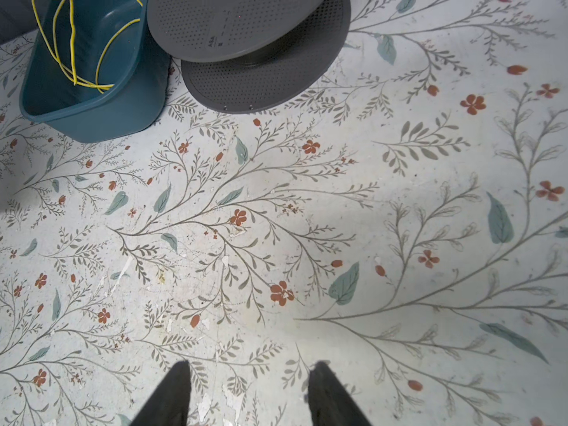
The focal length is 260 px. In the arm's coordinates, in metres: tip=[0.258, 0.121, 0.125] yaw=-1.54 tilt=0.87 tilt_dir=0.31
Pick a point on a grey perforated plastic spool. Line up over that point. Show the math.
Grey perforated plastic spool: at (231, 86)
Where the gripper would land: (296, 353)
Error right in the picture: about -0.051 m
Error up in the picture: about 0.254 m
Picture right, in the arm's axes = (cos(yaw), sin(yaw)) = (cos(-1.54), sin(-1.54)) = (0.031, -1.000)
Picture up, in the arm's axes = (-sin(yaw), cos(yaw)) = (1.000, 0.031)
Move = error right * picture right + error up * picture up = -0.051 * (0.031, -1.000) + 0.254 * (1.000, 0.031) = (0.252, 0.059) m
Target = tip + move = (0.258, 0.121) + (0.252, 0.059) = (0.510, 0.180) m
Distance to move = sqrt(0.252^2 + 0.059^2) = 0.259 m
Already lined up (within 0.02 m)? 0.259 >= 0.02, so no
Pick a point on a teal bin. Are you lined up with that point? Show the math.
Teal bin: at (94, 117)
Where the gripper would land: (296, 353)
Error right in the picture: about -0.188 m
Error up in the picture: about 0.215 m
Picture right, in the arm's axes = (cos(yaw), sin(yaw)) = (cos(-1.54), sin(-1.54)) = (0.031, -1.000)
Picture up, in the arm's axes = (-sin(yaw), cos(yaw)) = (1.000, 0.031)
Move = error right * picture right + error up * picture up = -0.188 * (0.031, -1.000) + 0.215 * (1.000, 0.031) = (0.209, 0.195) m
Target = tip + move = (0.258, 0.121) + (0.209, 0.195) = (0.467, 0.316) m
Distance to move = sqrt(0.209^2 + 0.195^2) = 0.286 m
Lined up (within 0.02 m)? 0.286 >= 0.02, so no
